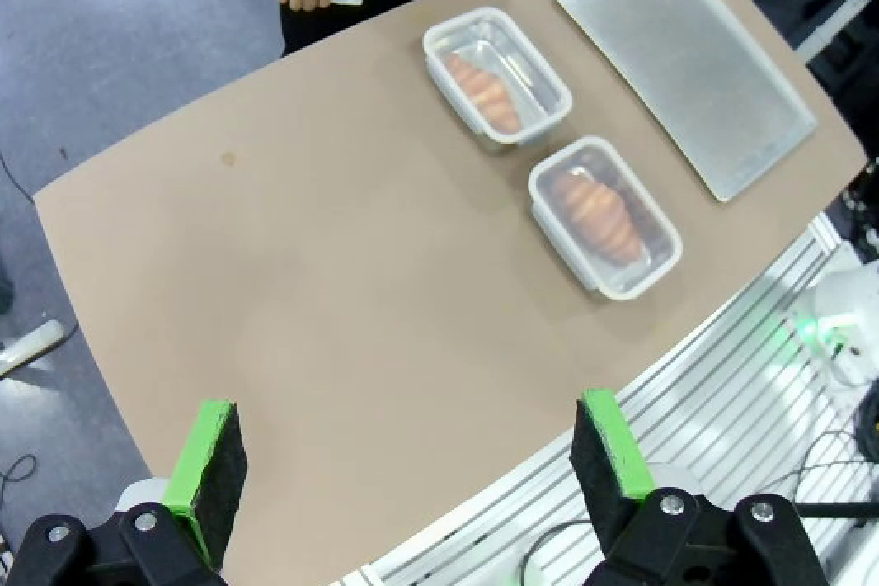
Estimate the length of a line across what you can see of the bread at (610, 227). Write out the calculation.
Actual span ≈ 14.3 cm
Edge pixels: (559, 176), (639, 256)
Span in the image = √((639 − 559)² + (256 − 176)²) = 113 px
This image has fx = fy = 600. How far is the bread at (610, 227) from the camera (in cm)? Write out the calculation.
Depth = focal length × actual span ÷ span in the image = 600 × 14.3 ÷ 113 = 75.9 cm
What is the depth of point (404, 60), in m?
0.79
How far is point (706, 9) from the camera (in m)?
0.89
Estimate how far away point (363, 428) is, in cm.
63.6
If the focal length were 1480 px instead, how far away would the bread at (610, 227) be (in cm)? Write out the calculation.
Depth = focal length × actual span ÷ span in the image = 1480 × 14.3 ÷ 113 = 187.3 cm
